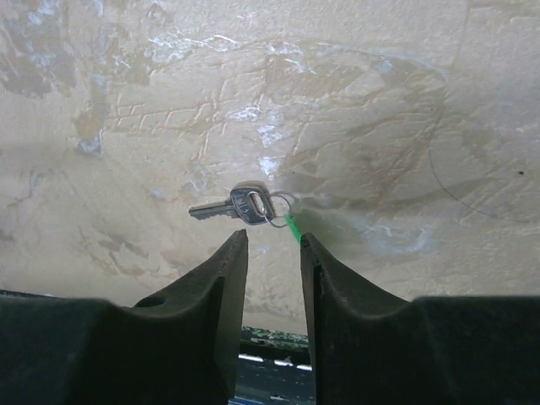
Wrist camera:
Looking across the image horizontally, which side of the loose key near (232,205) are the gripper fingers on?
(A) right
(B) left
A
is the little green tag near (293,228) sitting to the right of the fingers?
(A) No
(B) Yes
B
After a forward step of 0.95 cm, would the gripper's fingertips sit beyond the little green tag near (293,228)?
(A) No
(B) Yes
A
